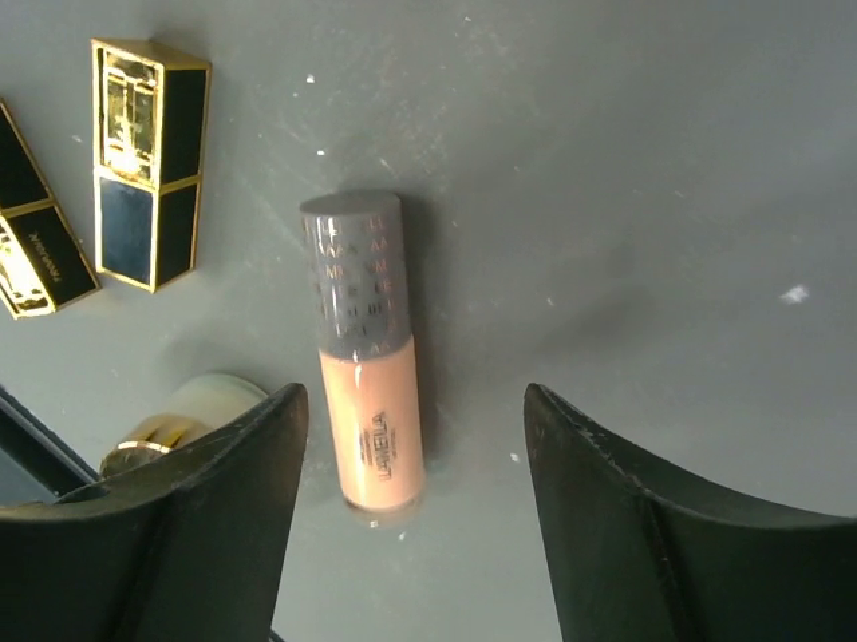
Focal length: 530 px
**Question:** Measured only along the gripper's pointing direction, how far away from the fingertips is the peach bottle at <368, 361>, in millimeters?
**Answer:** 16 mm

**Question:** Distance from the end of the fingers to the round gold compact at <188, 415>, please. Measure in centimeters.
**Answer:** 10.0 cm

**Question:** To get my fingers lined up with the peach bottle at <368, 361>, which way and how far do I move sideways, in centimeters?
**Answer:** left: 1.5 cm

